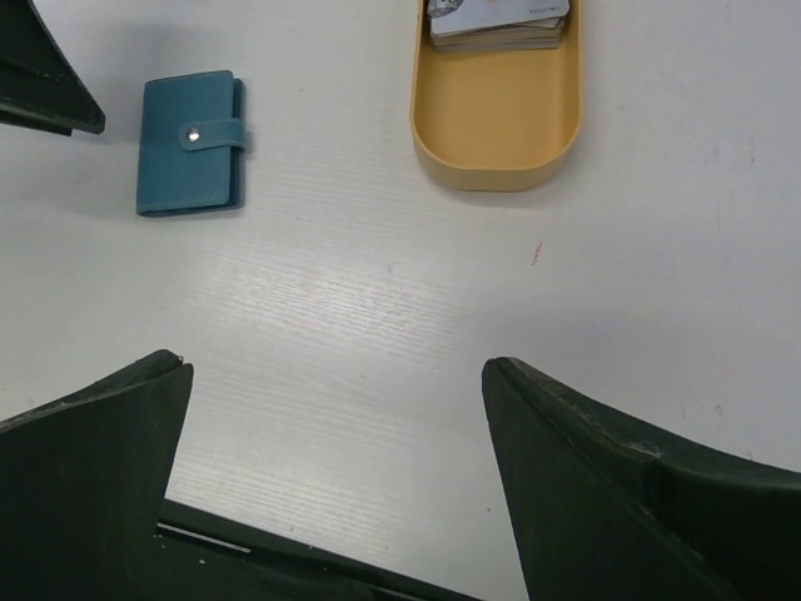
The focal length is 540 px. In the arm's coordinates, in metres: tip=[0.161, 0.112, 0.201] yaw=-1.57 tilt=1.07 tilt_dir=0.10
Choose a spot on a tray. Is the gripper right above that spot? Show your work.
Tray: at (496, 112)
Spot straight below the gripper: (393, 386)
Gap right in the picture ≈ 0.072 m
Gap up in the picture ≈ 0.184 m
Picture right, in the arm's axes = (cos(yaw), sin(yaw)) = (cos(-1.57), sin(-1.57)) = (0.001, -1.000)
Picture up, in the arm's axes = (-sin(yaw), cos(yaw)) = (1.000, 0.001)
Move = gap right * picture right + gap up * picture up = 0.072 * (0.001, -1.000) + 0.184 * (1.000, 0.001) = (0.184, -0.072) m
Target = tip + move = (0.161, 0.112) + (0.184, -0.072) = (0.345, 0.040) m
Length of the move = sqrt(0.184^2 + (-0.072)^2) = 0.198 m
Lined up (within 0.02 m)? 0.198 >= 0.02, so no
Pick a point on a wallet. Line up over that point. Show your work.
Wallet: at (189, 174)
Spot straight below the gripper: (393, 386)
Gap right in the picture ≈ -0.140 m
Gap up in the picture ≈ 0.145 m
Picture right, in the arm's axes = (cos(yaw), sin(yaw)) = (cos(-1.57), sin(-1.57)) = (0.001, -1.000)
Picture up, in the arm's axes = (-sin(yaw), cos(yaw)) = (1.000, 0.001)
Move = gap right * picture right + gap up * picture up = -0.140 * (0.001, -1.000) + 0.145 * (1.000, 0.001) = (0.145, 0.140) m
Target = tip + move = (0.161, 0.112) + (0.145, 0.140) = (0.306, 0.252) m
Length of the move = sqrt(0.145^2 + 0.140^2) = 0.202 m
Lined up before moving (within 0.02 m)? 0.202 >= 0.02, so no
